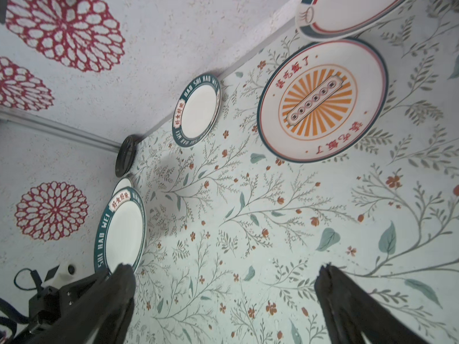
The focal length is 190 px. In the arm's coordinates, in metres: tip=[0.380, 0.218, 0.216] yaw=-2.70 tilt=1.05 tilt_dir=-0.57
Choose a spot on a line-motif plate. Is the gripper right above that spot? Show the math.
Line-motif plate: pixel (322, 97)
Where the gripper would land: (338, 256)
Offset right in the image ≈ 0.019 m (measured parallel to the ground, though from here the point appears left of the landing spot)
Offset up in the image ≈ 0.203 m
Image right, in the arm's axes = (cos(yaw), sin(yaw)) = (cos(-2.70), sin(-2.70)) = (-0.904, -0.427)
Image up, in the arm's axes = (-sin(yaw), cos(yaw)) = (0.427, -0.904)
Move = offset right × image right + offset up × image up = 0.019 × (-0.904, -0.427) + 0.203 × (0.427, -0.904) = (0.070, -0.192) m
Target = tip + move = (0.380, 0.218) + (0.070, -0.192) = (0.450, 0.026) m
Distance to move = √(0.070² + (-0.192)²) = 0.204 m
Lined up (within 0.02 m)? 0.204 ≥ 0.02, so no
